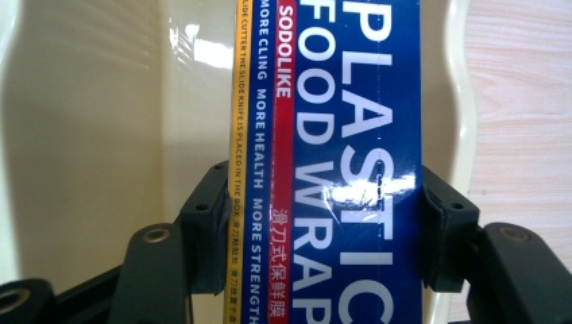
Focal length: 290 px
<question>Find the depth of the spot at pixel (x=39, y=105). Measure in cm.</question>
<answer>roughly 9.9 centimeters</answer>
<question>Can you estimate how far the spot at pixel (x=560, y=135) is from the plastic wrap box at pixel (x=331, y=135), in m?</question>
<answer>roughly 0.342 meters</answer>
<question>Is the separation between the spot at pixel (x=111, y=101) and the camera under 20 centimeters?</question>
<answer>yes</answer>
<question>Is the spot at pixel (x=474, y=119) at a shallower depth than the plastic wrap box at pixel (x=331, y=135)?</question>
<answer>no</answer>
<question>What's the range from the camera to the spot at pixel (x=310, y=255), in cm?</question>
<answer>roughly 7.9 centimeters</answer>
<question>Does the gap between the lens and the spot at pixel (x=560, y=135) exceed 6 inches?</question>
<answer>yes</answer>
